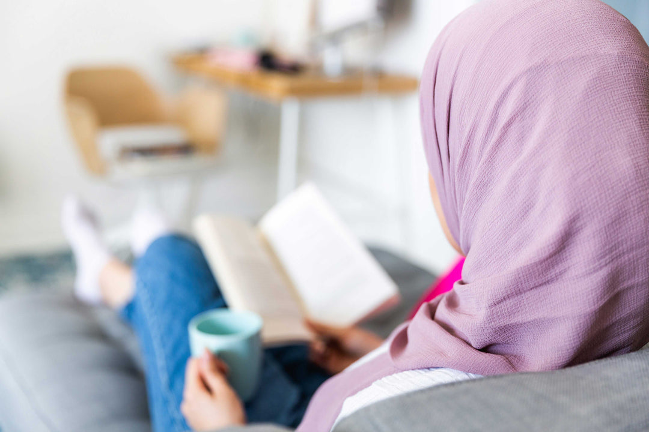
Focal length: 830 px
What depth does the camera see the tan armchair at, in m?
Answer:
3.38
At what distance from the camera does the armchair seat cushion near (139, 138) appear, in m?
Answer:
3.12
Is the gap between the camera and point (51, 140) smaller than 4.6 m? Return a boolean.
Answer:
True
What distance is point (12, 29) from the camera at, in m?
Answer:
3.22
